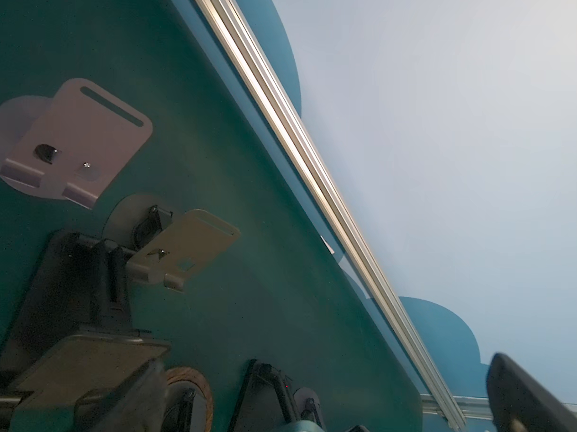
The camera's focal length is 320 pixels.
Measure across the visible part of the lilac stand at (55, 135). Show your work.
Real size ≈ 10.5 cm
Edge pixels: (3, 102), (117, 176)
Size in the image = √((117 - 3)² + (176 - 102)²) = 136 px
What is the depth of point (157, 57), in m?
0.37
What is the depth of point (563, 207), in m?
0.43
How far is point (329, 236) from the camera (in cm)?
59.6
